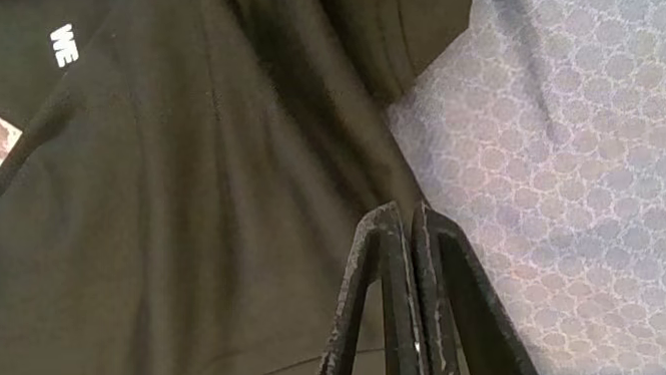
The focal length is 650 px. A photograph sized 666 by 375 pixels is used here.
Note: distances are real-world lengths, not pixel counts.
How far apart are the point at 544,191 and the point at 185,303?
0.364 ft

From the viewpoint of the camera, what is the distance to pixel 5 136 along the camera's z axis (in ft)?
0.708

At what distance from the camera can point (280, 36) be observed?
0.553 feet

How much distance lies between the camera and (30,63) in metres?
0.202

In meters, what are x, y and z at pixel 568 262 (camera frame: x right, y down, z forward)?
(0.068, 0.022, 0.185)

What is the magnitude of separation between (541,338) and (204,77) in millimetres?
125

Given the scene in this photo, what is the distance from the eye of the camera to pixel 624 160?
0.173 m

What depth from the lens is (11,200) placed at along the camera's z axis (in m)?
0.203

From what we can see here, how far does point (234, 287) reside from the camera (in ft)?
0.640

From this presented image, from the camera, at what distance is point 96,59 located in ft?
0.612

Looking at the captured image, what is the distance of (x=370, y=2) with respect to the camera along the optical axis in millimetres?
163

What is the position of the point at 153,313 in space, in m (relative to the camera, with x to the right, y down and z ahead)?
(-0.055, 0.039, 0.200)

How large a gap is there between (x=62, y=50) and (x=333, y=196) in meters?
0.095

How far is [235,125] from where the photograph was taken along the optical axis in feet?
0.582

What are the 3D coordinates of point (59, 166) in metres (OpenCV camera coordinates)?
(-0.081, -0.006, 0.196)

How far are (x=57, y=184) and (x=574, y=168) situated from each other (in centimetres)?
15.1

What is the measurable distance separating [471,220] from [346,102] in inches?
2.20

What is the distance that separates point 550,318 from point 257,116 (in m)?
0.104
